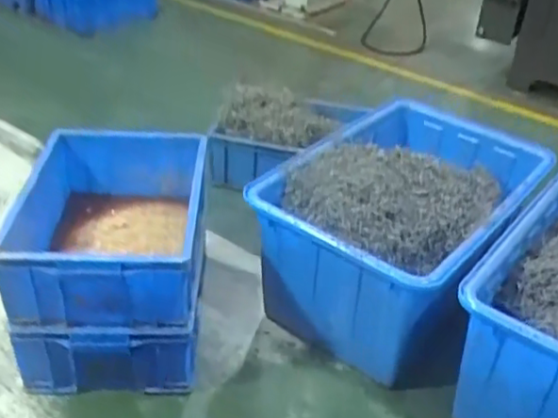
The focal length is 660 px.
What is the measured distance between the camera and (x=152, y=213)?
1.472 m

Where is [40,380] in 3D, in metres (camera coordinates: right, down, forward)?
(-0.473, 0.341, 1.328)

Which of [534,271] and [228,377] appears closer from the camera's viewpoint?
[534,271]

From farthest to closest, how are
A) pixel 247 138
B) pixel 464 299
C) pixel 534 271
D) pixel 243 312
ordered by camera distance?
pixel 247 138, pixel 243 312, pixel 534 271, pixel 464 299

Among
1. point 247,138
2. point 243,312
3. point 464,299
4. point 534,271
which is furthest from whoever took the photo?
point 247,138

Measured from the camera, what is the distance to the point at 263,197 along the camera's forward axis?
136.8cm

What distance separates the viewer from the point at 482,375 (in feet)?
3.909

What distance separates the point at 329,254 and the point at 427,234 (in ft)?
0.639

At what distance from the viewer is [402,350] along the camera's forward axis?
1372 millimetres

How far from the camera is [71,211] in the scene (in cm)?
145.1

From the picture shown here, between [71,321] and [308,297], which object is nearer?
[71,321]

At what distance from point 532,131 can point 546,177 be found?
93.5 centimetres

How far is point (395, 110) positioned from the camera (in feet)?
5.542

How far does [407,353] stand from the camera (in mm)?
1373

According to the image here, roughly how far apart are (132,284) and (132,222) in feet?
0.988

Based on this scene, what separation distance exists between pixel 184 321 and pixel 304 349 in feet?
1.138

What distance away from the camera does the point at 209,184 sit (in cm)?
183.6

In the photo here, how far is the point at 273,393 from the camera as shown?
139.5cm

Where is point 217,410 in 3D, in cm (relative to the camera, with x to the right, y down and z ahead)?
(-12.4, 40.6, 133.6)

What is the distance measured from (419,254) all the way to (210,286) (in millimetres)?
555

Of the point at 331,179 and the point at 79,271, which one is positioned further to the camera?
the point at 331,179

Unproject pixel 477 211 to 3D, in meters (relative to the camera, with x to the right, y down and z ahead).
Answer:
(0.413, 0.005, 1.365)

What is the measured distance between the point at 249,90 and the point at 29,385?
40.55 inches
